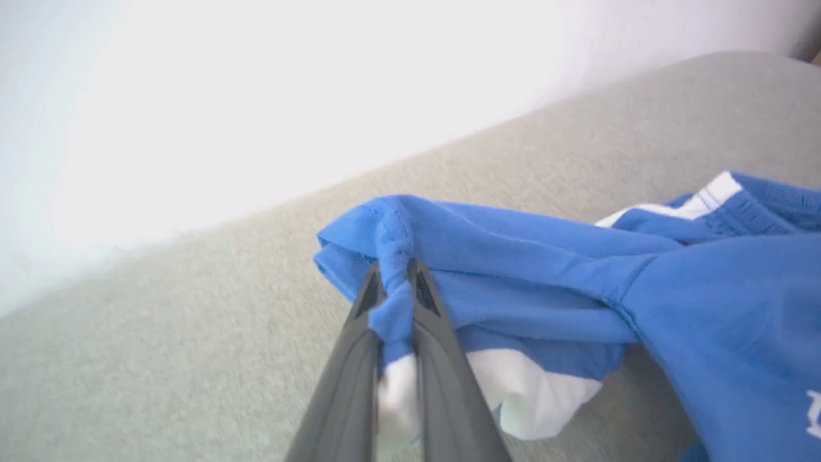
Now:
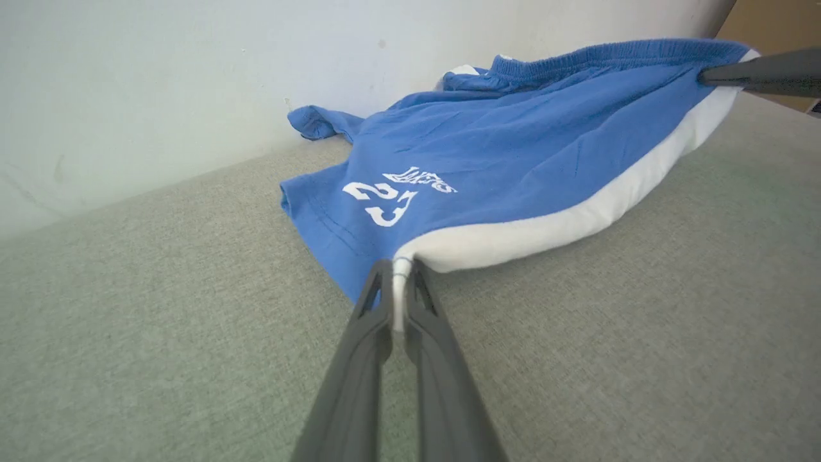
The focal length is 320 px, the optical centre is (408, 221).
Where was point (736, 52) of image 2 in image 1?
out of view
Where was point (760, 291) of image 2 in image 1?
out of view
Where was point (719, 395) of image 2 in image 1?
out of view
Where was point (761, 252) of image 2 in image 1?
out of view
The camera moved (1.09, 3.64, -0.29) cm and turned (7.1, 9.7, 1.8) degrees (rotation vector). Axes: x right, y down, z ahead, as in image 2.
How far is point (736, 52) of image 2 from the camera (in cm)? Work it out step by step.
Same point in image 1: out of view, so can't triangulate
Depth by eye ~ 19.3 cm
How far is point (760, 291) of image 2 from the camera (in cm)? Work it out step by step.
Same point in image 1: out of view, so can't triangulate
Depth by eye ~ 16.0 cm
